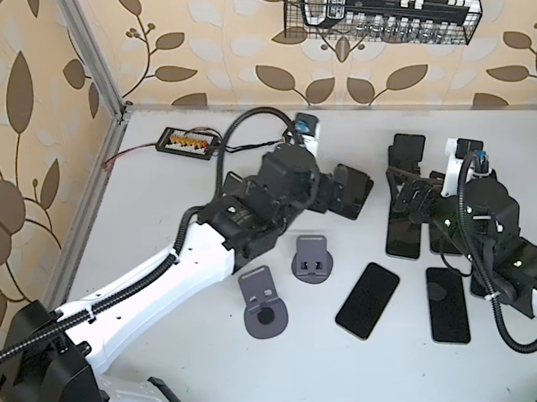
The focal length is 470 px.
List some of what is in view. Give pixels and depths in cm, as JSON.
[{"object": "dark round stand", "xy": [266, 315], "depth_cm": 87.7}, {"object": "grey round stand", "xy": [312, 263], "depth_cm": 90.0}, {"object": "black rear phone stand", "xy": [405, 154], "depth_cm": 104.3}, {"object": "black red cable", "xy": [148, 144], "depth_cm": 114.4}]
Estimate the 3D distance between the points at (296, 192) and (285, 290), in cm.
40.6
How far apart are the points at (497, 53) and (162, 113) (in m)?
0.854
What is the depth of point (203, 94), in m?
1.242
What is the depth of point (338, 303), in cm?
89.9
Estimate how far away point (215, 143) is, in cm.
114.8
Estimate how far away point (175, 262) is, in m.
0.496
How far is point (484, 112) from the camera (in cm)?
121.6
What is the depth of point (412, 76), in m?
1.194
